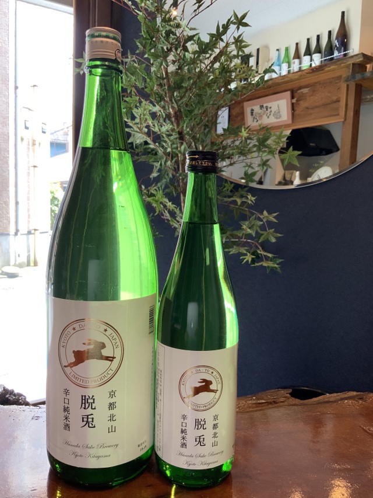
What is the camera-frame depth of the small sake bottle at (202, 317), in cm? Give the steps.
Opposite edges: (202, 150), (193, 487)
Real size across the line of sight ≈ 31.7 cm
Apparent size = sqrt((202 - 193)^2 + (487 - 150)^2) = 337 px
Focal length ≈ 420 px
Depth = focal length * real size / apparent size = 420 * 31.7 / 337 = 39.5 cm
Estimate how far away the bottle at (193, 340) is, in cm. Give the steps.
Opposite edges: (197, 151), (197, 487)
Real size across the line of sight ≈ 31.5 cm
Apparent size = 487 - 151 = 336 px
Depth = focal length * real size / apparent size = 420 * 31.5 / 336 = 39.4 cm
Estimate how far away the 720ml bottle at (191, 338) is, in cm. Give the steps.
Opposite edges: (204, 150), (193, 487)
Real size across the line of sight ≈ 31.7 cm
Apparent size = sqrt((204 - 193)^2 + (487 - 150)^2) = 337 px
Depth = focal length * real size / apparent size = 420 * 31.7 / 337 = 39.5 cm
